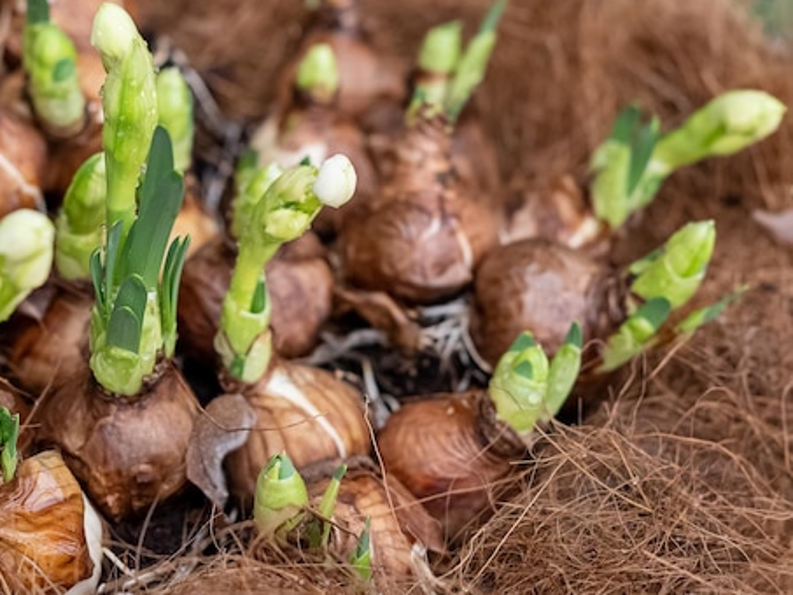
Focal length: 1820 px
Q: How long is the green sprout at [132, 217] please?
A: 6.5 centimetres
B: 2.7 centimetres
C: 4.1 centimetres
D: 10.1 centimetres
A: D: 10.1 centimetres
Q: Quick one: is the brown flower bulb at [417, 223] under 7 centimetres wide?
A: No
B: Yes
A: B: Yes
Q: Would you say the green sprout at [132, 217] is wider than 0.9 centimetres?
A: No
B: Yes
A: B: Yes
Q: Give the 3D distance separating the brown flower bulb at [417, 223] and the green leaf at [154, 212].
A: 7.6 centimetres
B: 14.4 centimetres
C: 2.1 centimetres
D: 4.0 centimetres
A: B: 14.4 centimetres
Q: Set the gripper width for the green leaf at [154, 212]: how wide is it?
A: 1.0 centimetres
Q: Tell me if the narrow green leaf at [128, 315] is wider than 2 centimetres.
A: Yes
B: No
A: B: No
